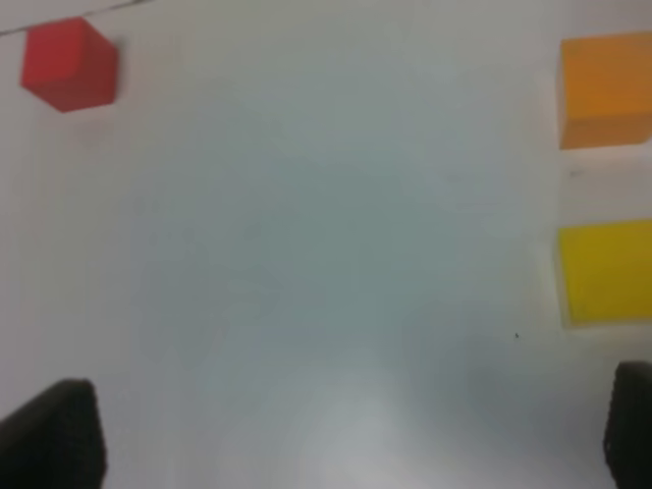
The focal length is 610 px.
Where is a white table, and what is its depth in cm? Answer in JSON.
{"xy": [326, 255], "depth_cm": 33.5}
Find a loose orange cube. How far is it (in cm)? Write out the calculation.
Pixel: (605, 89)
Opposite edges: (605, 36), (605, 146)
Size in pixels = 146 - 36 = 110 px
Actual size: about 5.2 cm
Distance = focal length * actual size / size in pixels = 610 * 5.2 / 110 = 28.8 cm
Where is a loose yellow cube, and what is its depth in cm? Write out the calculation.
Pixel: (605, 270)
Opposite edges: (603, 224), (609, 323)
Size in pixels = sqrt((609 - 603)^2 + (323 - 224)^2) = 99 px
Actual size: about 4.2 cm
Distance = focal length * actual size / size in pixels = 610 * 4.2 / 99 = 25.9 cm
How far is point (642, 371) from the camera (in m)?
0.111
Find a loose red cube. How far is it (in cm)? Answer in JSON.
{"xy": [69, 63], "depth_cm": 36.3}
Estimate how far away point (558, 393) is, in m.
0.287
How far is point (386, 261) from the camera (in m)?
0.325
